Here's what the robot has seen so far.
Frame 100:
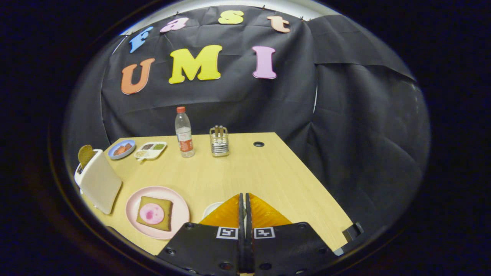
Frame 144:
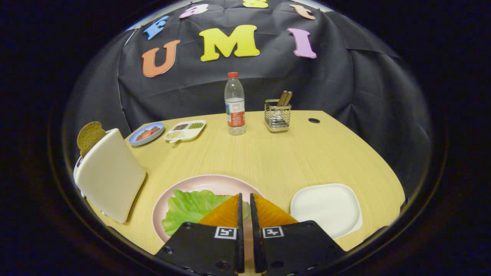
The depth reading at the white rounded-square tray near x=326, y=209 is 154mm.
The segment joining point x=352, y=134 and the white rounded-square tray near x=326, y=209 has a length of 392mm.
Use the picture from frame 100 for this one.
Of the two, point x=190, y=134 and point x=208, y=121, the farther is point x=208, y=121.
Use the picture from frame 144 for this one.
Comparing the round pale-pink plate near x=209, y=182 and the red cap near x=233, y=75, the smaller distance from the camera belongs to the round pale-pink plate.
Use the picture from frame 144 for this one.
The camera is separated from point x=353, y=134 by 367mm.
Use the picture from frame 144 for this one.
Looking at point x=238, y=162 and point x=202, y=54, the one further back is point x=202, y=54.
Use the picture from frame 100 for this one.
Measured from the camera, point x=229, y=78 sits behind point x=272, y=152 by 175mm.
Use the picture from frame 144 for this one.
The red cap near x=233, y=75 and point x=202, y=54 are 519mm apart.
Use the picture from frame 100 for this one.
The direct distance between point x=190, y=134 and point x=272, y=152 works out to 370mm.
